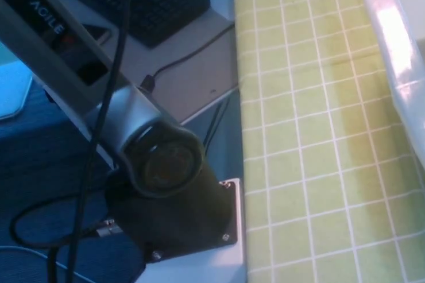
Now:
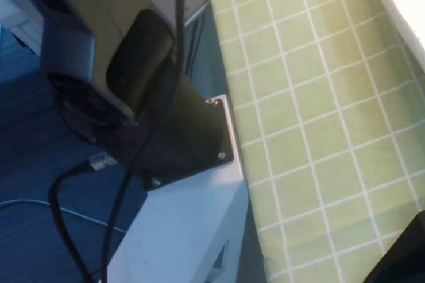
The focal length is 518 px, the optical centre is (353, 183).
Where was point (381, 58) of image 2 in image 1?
[393, 164]
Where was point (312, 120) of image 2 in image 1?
[319, 214]
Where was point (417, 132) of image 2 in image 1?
[420, 240]
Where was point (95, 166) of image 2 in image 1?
[100, 232]
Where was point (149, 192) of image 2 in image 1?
[148, 265]
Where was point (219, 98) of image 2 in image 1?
[232, 181]
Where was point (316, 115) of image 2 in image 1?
[324, 210]
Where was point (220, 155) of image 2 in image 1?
[224, 237]
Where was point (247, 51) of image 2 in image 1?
[267, 140]
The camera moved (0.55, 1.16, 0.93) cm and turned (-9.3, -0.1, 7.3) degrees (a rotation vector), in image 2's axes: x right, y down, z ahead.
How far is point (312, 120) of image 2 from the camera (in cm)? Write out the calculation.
In image 1: (319, 214)
Lens distortion: small
With the camera's turn undone = (319, 214) rotated by (9.3, 0.1, -7.3) degrees = (319, 134)
Shift in y = 134 - 120 = 14 px
Pixels from centre = 134 - 183 = -49 px
Depth = (focal length × move down - pixels from centre × move ahead) / shift = (518 × 1.16 - (-49) × 0.93) / 14 = (600.88 - (-45.57)) / 14 = 646.45 / 14 = 46.2 cm
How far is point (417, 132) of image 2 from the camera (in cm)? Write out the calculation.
In image 1: (420, 240)
Lens distortion: small
With the camera's turn undone = (420, 240) rotated by (9.3, 0.1, -7.3) degrees = (422, 147)
Shift in y = 147 - 132 = 15 px
Pixels from centre = 147 - 183 = -36 px
Depth = (focal length × move down - pixels from centre × move ahead) / shift = (518 × 1.16 - (-36) × 0.93) / 15 = (600.88 - (-33.48)) / 15 = 634.36 / 15 = 42.3 cm
